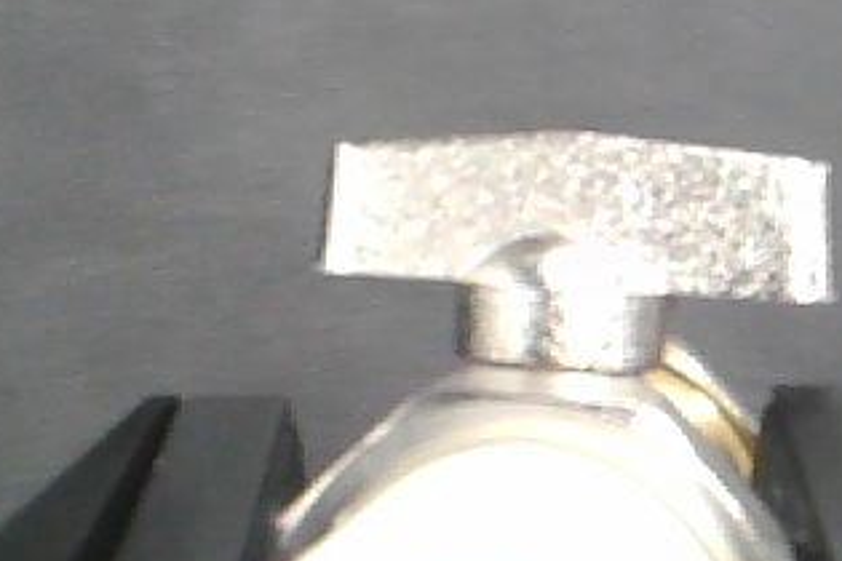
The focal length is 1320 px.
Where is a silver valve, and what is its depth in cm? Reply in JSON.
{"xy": [570, 236], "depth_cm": 12.1}
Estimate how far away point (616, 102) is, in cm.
50.1
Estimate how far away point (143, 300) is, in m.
0.431
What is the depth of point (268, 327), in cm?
42.3
